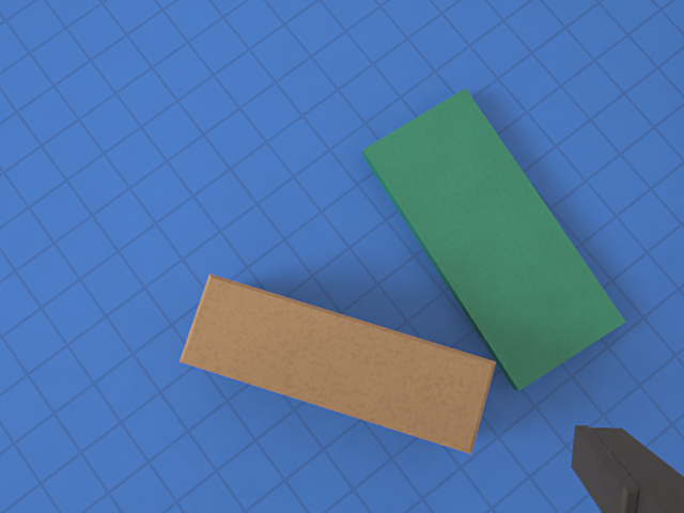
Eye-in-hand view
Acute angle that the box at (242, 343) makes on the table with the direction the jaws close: 16°
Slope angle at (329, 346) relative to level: 0°
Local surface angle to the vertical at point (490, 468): 90°
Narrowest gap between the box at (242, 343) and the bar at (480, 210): 0.5 cm
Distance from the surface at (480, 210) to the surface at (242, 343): 7.1 cm
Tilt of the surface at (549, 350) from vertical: 90°
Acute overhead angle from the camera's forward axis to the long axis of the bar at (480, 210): 29°
